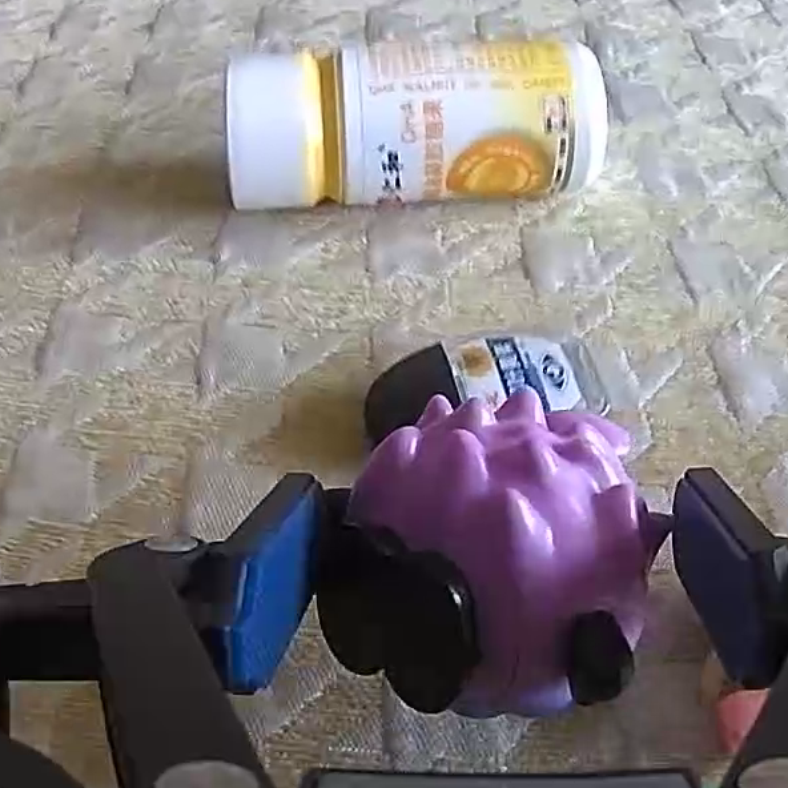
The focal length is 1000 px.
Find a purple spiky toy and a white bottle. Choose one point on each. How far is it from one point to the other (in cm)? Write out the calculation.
Purple spiky toy: pixel (513, 494), depth: about 12.9 cm
White bottle: pixel (394, 121), depth: about 26.6 cm
Offset across the image: about 7.4 cm
Depth offset = 26.6 - 12.9 = 13.7 cm
Total distance = sqrt(offset across the image^2 + depth offset^2) = sqrt(7.4^2 + 13.7^2) = 15.6 cm
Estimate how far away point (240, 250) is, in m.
0.274
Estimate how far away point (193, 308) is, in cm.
25.5
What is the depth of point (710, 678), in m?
0.179
